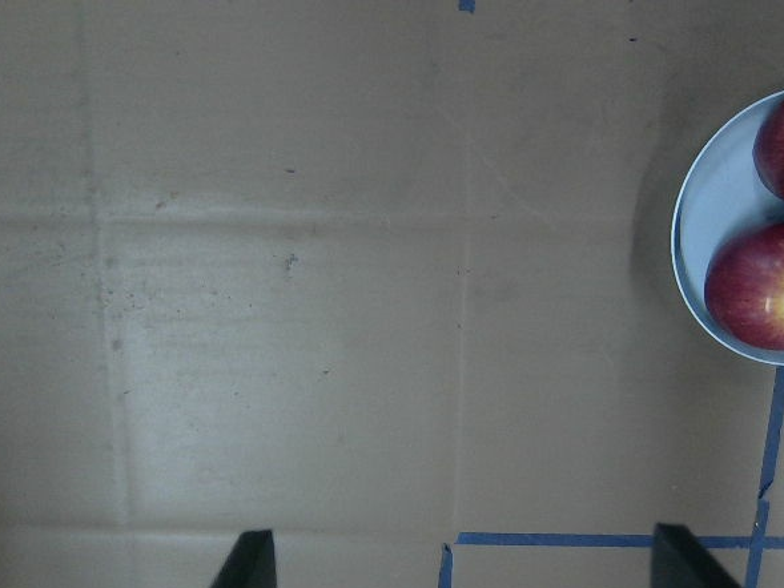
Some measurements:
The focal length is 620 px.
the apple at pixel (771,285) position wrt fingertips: right by 19.7 centimeters, up by 5.9 centimeters, forward by 20.7 centimeters
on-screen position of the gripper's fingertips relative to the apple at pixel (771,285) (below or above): below
